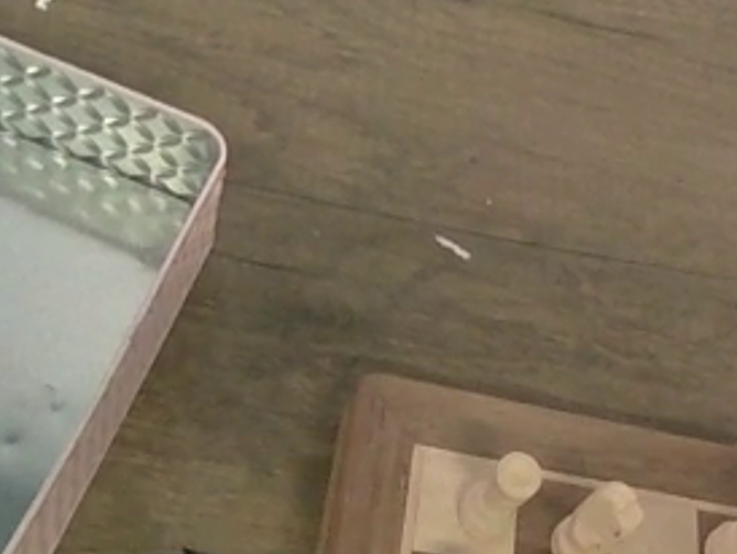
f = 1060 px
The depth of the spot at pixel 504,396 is 37 cm.
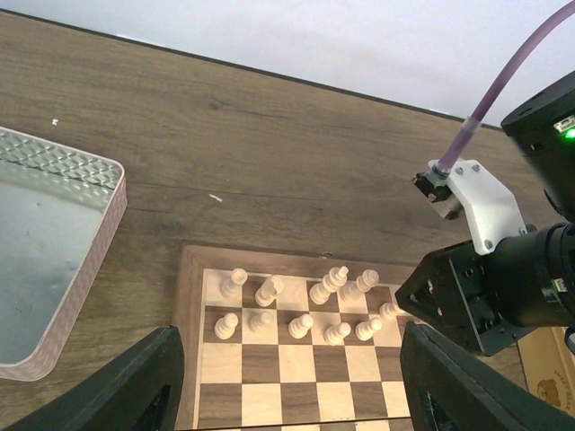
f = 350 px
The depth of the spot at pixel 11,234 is 29 cm.
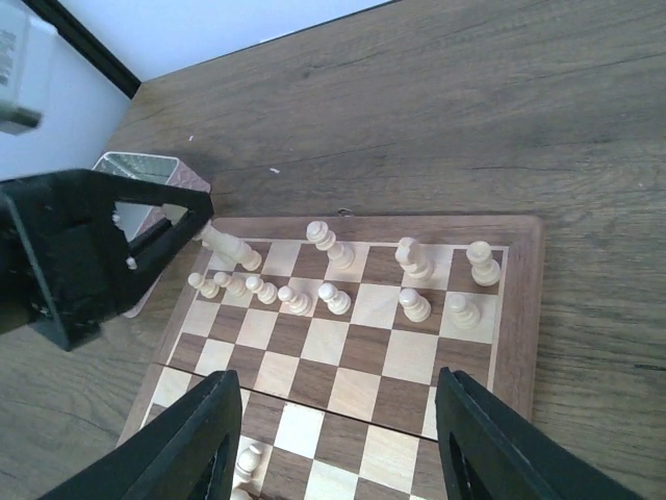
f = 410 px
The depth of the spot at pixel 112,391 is 39 cm.
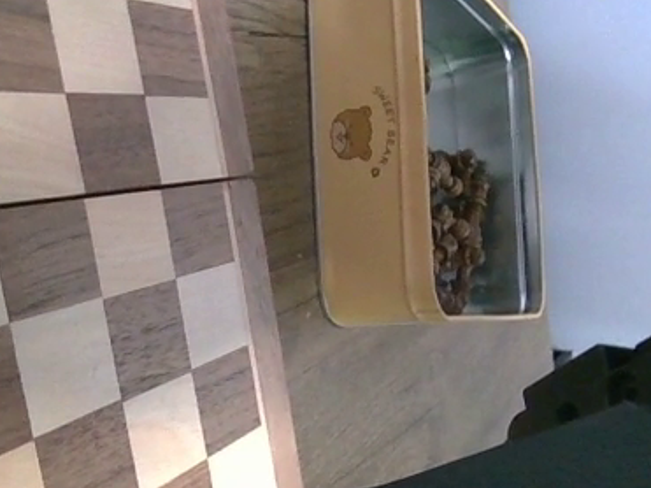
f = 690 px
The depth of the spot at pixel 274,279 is 30 cm.
